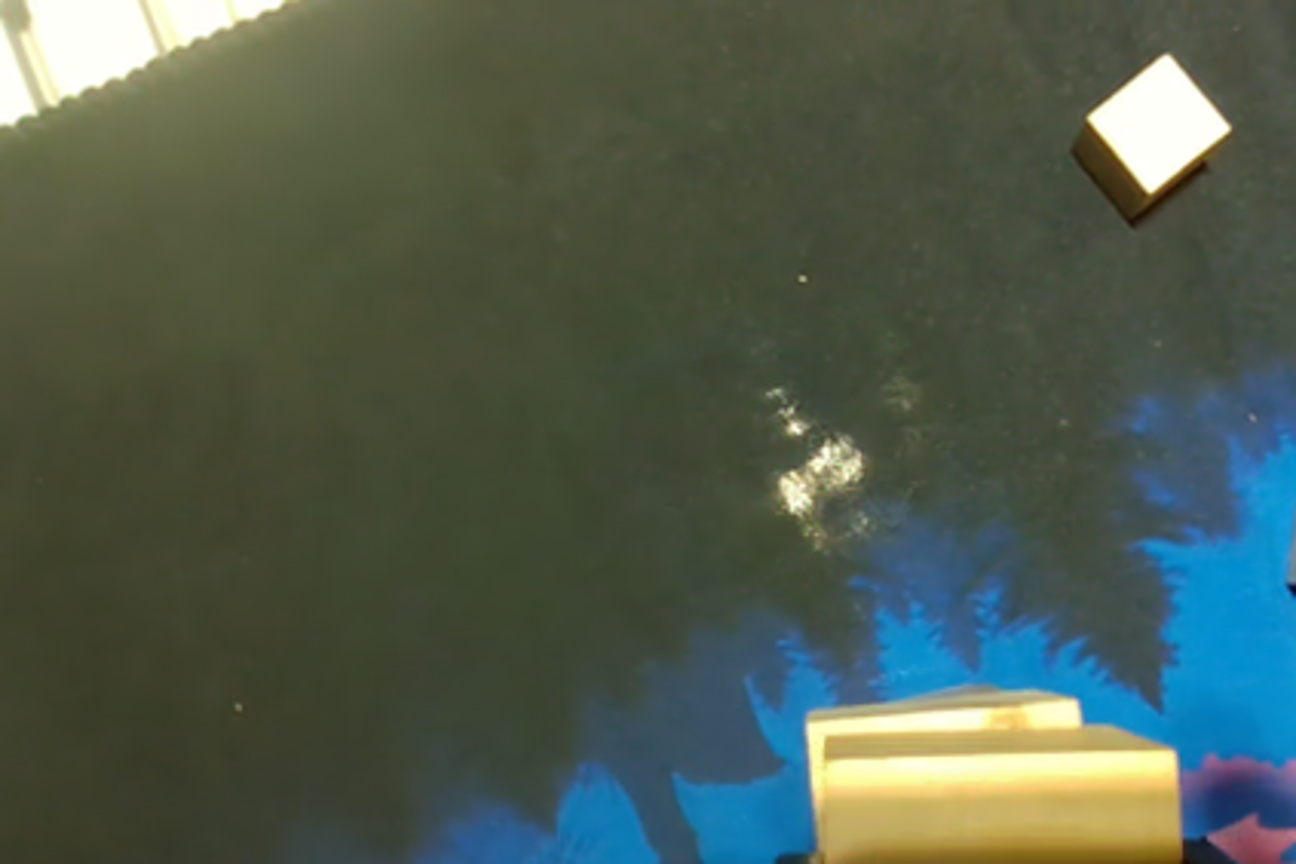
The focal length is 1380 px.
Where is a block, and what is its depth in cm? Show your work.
Location: (1153, 133)
Edges: (1116, 95), (1181, 176)
Size in pixels = sqrt((1181 - 1116)**2 + (176 - 95)**2) = 104 px
Actual size ~ 3.1 cm
Distance = focal length * actual size / size in pixels = 1380 * 3.1 / 104 = 41.1 cm
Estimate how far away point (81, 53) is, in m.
0.46
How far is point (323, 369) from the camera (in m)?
0.45
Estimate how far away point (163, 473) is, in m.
0.45
